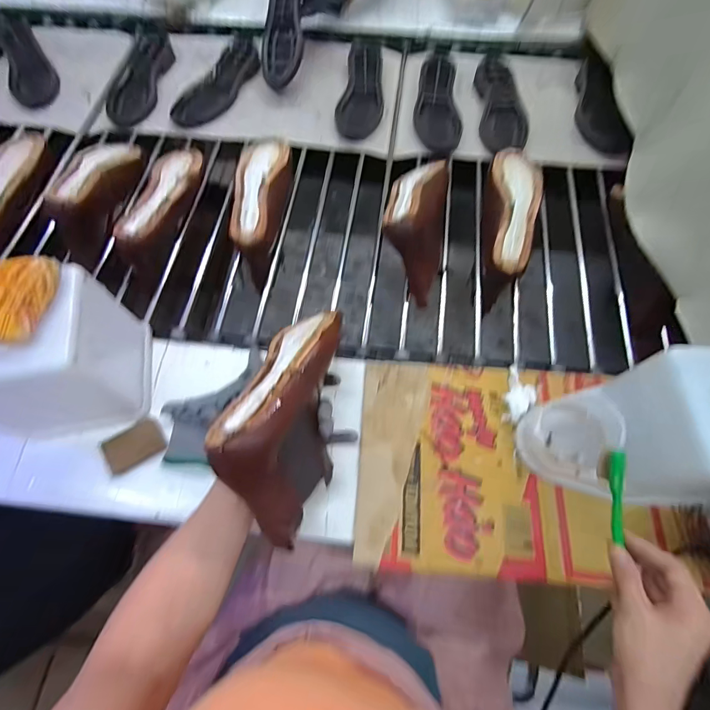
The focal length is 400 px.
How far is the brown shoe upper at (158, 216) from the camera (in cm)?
67.8
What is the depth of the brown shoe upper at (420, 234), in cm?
64.8
